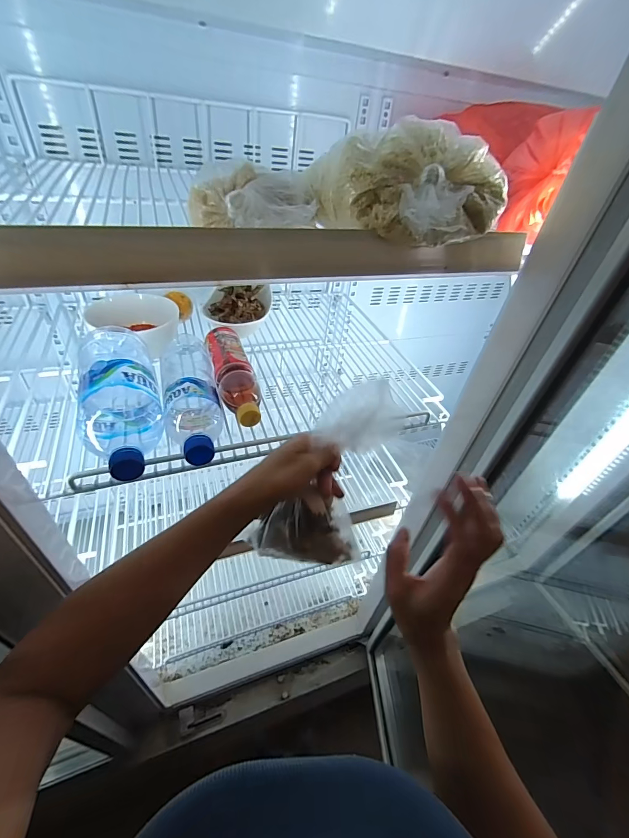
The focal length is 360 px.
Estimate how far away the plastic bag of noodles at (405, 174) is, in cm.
32.2
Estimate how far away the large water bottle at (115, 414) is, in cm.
42.6
